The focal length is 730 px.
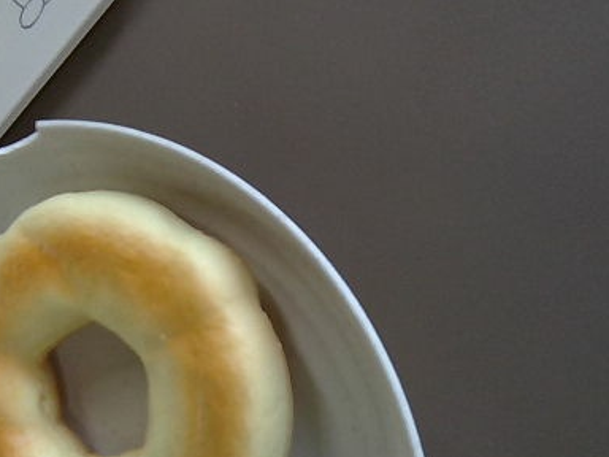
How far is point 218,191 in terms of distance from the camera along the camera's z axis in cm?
18.2

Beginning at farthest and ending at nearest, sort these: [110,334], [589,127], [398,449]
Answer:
[589,127] > [110,334] > [398,449]

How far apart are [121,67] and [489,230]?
19.1 centimetres

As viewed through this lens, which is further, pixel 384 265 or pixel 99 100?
pixel 99 100

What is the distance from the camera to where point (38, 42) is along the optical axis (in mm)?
373

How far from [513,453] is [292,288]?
0.14 m

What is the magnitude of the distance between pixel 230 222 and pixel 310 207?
12.8cm

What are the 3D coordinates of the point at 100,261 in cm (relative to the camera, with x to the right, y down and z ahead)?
(-5.0, 0.8, 17.8)

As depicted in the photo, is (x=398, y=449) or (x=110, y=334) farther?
(x=110, y=334)

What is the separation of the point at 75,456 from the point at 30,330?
36mm

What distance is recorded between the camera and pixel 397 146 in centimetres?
29.7

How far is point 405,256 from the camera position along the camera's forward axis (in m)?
0.29

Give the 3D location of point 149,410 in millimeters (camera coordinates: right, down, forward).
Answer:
(-40, 47, 185)

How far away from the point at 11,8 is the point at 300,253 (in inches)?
11.17

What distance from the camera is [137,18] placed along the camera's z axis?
35.0 centimetres

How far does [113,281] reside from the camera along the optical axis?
0.18m

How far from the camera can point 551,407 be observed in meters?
0.27

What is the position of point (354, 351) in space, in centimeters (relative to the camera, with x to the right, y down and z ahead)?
(1.2, 2.9, 17.5)

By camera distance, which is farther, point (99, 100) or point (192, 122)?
point (99, 100)

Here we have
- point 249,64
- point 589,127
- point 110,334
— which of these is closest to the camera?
point 110,334

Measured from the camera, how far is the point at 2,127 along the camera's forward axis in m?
0.37

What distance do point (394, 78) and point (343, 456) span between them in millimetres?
166

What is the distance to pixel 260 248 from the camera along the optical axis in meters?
0.18
